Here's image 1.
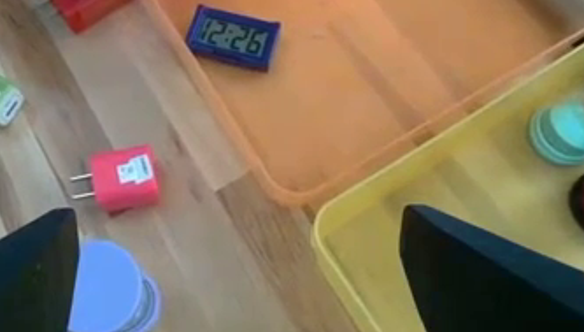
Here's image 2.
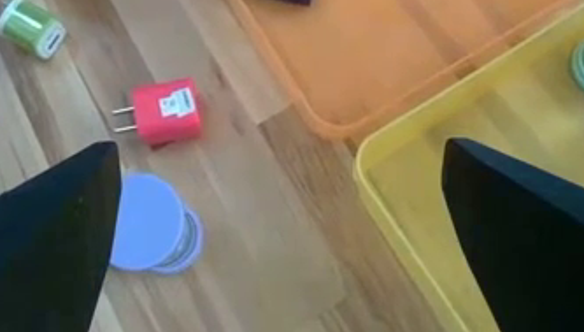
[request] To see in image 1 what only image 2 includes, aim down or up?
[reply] Down
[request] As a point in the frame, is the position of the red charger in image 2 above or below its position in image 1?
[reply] Above
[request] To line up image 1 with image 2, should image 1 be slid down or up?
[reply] Up
